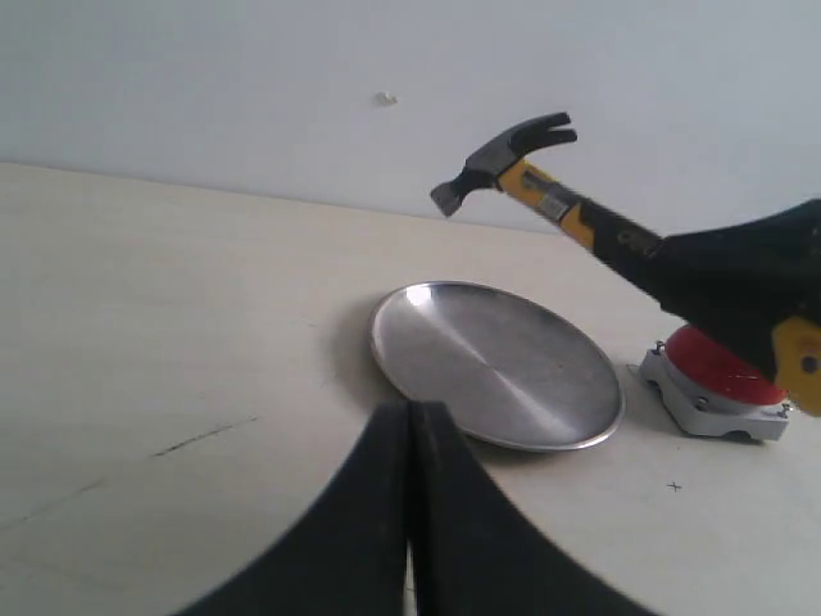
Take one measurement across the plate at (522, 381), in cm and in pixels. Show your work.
Real size ~ 19.8 cm
Edges: (377, 306), (616, 426)
Size in pixels = sqrt((616 - 377)**2 + (426 - 306)**2) = 267 px
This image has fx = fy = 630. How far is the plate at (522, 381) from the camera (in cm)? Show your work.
Distance from the camera = focal length * real size / size in pixels = 630 * 19.8 / 267 = 46.7 cm
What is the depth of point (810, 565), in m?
0.397
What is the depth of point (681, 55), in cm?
68.8
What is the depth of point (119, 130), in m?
0.617
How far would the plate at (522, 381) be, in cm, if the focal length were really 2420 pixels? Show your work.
Distance from the camera = focal length * real size / size in pixels = 2420 * 19.8 / 267 = 179.5 cm
